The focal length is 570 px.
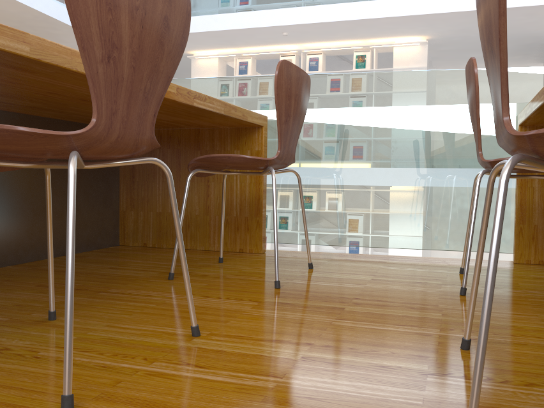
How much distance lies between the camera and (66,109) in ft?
6.35

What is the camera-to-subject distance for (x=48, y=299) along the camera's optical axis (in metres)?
1.50

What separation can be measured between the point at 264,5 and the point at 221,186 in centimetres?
565

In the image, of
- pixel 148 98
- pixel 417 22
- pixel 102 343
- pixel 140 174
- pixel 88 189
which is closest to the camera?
pixel 148 98

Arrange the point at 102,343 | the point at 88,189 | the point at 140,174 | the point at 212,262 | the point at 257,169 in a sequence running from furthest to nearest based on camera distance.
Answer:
the point at 140,174, the point at 88,189, the point at 212,262, the point at 257,169, the point at 102,343

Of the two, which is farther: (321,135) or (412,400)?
(321,135)

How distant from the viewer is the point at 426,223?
2.45m

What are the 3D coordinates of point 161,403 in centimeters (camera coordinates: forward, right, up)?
(81, -16, -29)

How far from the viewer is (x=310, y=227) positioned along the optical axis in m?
2.56

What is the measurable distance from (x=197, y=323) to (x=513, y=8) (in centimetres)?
657

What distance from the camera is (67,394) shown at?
0.78 metres

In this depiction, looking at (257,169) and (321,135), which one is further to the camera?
(321,135)

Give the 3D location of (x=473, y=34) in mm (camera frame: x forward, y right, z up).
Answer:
(7754, 2738, 2300)

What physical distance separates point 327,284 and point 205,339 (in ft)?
2.31

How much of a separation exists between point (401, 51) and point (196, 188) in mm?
6308

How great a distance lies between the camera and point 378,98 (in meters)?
2.47

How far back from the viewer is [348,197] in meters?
2.52

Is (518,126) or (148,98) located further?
(518,126)

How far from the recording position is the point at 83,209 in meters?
2.43

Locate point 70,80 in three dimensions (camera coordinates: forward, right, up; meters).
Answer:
(1.36, -0.49, 0.30)

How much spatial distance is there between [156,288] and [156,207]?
1.02 meters

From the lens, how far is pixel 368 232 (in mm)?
2502

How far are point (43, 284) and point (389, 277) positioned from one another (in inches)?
43.9
